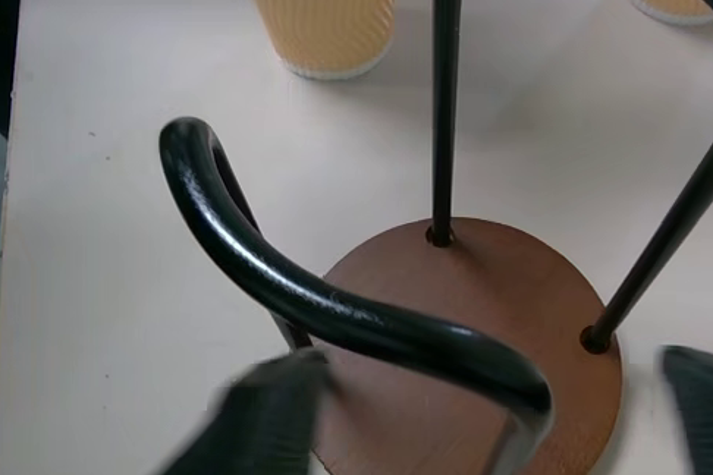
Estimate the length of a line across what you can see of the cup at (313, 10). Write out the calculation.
True size ~ 5.3 cm
Edge pixels: (258, 10), (392, 10)
Size in the image = 392 - 258 = 134 px
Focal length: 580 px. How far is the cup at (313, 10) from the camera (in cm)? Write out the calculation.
Distance = focal length * true size / size in the image = 580 * 5.3 / 134 = 22.9 cm
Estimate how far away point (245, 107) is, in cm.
24.4
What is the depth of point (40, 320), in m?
0.198
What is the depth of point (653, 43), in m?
0.267
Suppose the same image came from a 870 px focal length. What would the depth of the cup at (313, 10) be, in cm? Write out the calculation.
Distance = focal length * true size / size in the image = 870 * 5.3 / 134 = 34.4 cm
